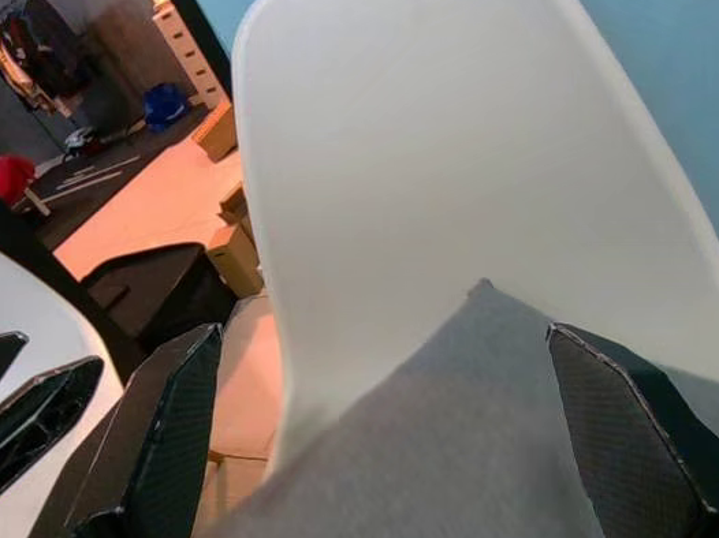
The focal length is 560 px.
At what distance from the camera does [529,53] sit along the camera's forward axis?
34.9 cm

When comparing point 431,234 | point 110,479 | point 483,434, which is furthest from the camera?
point 431,234

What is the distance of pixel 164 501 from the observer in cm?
7.5

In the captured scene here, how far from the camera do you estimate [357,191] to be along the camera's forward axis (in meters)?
0.43

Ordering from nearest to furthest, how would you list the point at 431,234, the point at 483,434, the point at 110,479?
the point at 110,479, the point at 483,434, the point at 431,234

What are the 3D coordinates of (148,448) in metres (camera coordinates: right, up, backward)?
(-0.028, -0.024, -0.073)

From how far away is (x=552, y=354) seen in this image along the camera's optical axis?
0.12 metres

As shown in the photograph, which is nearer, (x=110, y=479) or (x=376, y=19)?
(x=110, y=479)

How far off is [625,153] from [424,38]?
0.482 ft

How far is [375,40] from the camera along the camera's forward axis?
0.38m

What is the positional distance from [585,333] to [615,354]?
1.3 centimetres

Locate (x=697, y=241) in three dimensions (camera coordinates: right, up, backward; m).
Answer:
(0.208, 0.017, -0.351)

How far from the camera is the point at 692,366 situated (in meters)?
0.35

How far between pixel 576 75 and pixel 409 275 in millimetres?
186

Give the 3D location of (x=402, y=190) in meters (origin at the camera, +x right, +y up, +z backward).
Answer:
(0.032, 0.059, -0.423)

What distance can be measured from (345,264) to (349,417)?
142 mm

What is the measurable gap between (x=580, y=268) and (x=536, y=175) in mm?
72

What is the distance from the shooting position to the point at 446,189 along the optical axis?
412 millimetres

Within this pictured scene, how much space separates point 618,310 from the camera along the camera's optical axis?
0.39m

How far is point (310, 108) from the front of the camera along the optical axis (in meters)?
0.41

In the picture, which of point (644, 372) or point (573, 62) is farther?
point (573, 62)

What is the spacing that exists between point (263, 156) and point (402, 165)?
11.2cm
